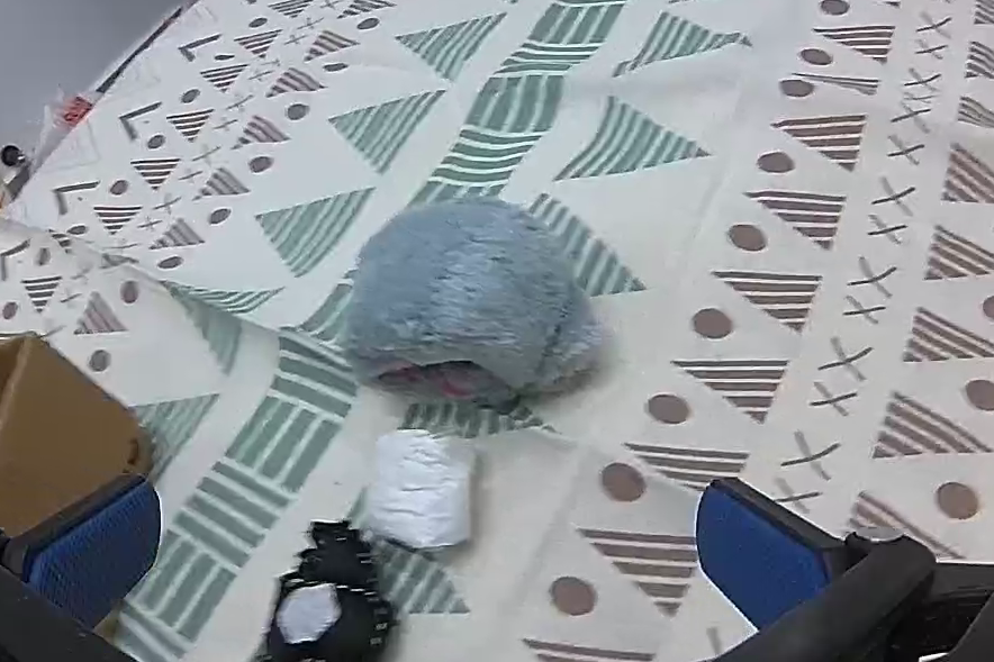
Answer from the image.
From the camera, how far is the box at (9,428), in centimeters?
33 cm
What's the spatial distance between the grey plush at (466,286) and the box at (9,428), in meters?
0.20 m
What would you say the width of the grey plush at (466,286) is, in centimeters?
9 cm
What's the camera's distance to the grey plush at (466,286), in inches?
12 in
